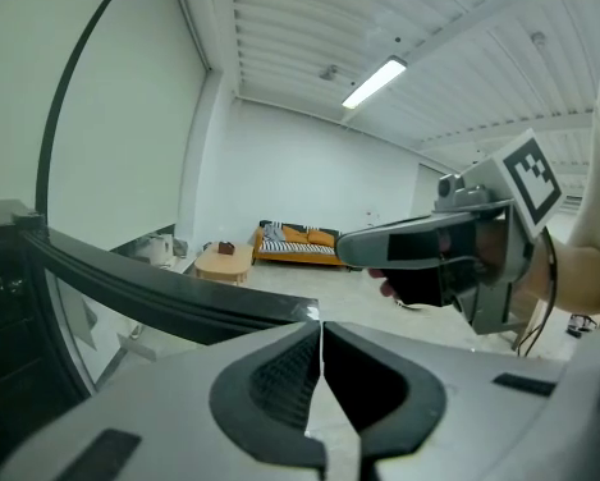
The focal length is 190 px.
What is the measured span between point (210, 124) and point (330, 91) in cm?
192.7

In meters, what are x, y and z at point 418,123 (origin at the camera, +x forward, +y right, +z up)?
(2.837, 2.201, 2.194)

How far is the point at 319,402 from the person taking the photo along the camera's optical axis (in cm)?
108.1

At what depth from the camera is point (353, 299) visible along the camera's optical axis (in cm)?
251.8

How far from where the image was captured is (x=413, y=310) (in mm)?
2370

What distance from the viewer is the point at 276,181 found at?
347.2 cm

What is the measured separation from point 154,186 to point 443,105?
386.0cm

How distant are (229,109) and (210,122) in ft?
3.25

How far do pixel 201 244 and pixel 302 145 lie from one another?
8.164 ft

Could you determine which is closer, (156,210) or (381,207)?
(156,210)

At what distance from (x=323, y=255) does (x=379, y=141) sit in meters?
2.79

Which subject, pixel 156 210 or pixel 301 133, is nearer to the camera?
pixel 156 210

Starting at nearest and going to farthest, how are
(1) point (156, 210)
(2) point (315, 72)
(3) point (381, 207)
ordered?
(1) point (156, 210) → (2) point (315, 72) → (3) point (381, 207)

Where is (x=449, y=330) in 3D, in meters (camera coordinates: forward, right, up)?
(1.910, 1.843, -1.179)

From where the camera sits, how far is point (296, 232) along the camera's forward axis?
3.59 metres

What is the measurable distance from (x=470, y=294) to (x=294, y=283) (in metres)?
2.71

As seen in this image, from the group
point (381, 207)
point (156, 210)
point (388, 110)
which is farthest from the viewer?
point (381, 207)

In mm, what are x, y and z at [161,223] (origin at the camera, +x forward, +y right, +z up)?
(1877, -1496, 167)

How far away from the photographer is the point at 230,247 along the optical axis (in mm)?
2044

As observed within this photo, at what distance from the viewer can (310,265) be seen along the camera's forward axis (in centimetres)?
353.1

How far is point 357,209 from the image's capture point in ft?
12.94

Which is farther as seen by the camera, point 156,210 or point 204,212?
point 204,212

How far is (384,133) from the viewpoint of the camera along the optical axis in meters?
3.52
